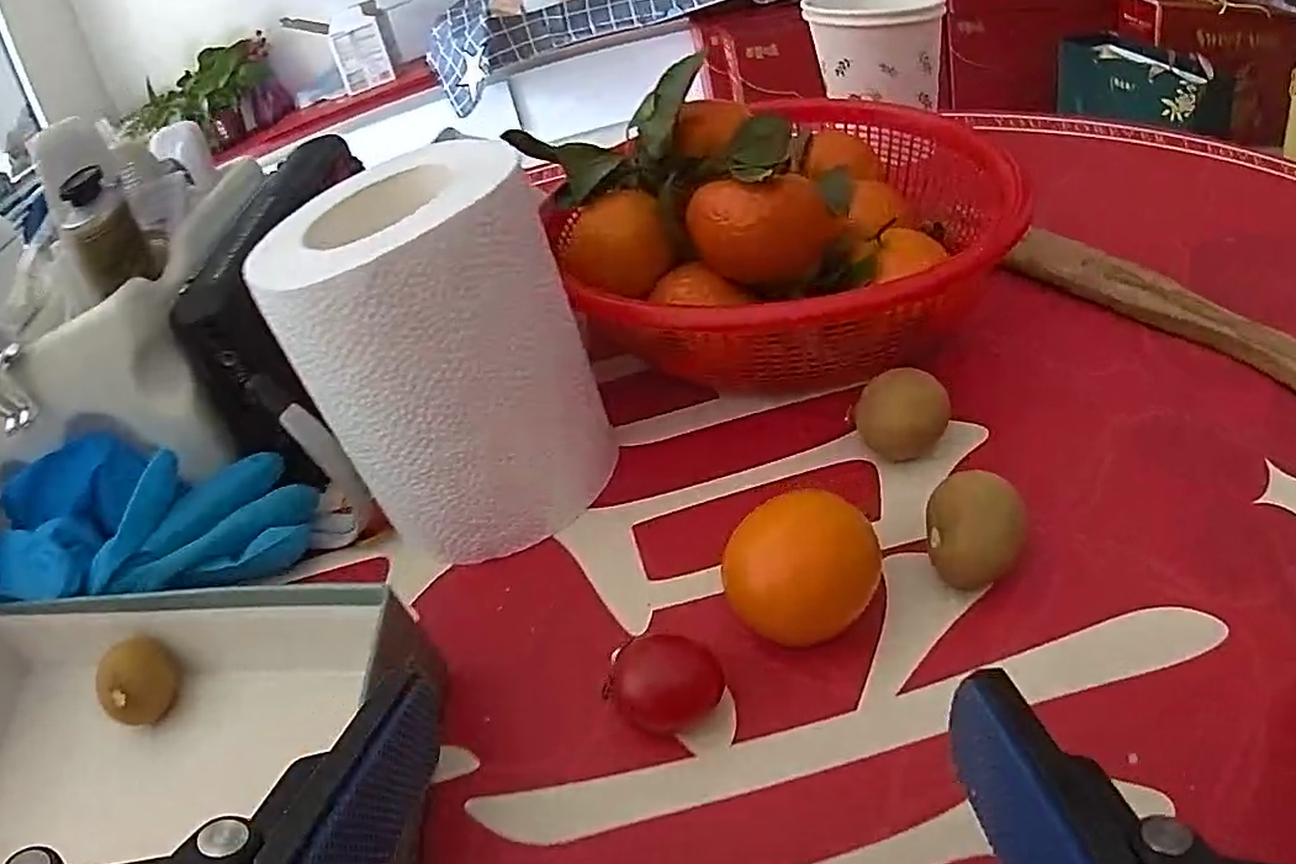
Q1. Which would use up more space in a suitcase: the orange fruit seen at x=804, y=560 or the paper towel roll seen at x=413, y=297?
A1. the paper towel roll

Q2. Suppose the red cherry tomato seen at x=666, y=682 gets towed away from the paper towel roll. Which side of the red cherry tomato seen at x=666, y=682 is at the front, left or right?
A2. right

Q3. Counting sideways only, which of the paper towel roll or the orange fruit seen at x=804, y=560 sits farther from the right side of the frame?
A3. the paper towel roll

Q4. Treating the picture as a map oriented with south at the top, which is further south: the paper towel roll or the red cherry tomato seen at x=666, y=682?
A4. the paper towel roll

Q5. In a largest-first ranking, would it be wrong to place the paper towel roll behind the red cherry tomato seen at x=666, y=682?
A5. yes

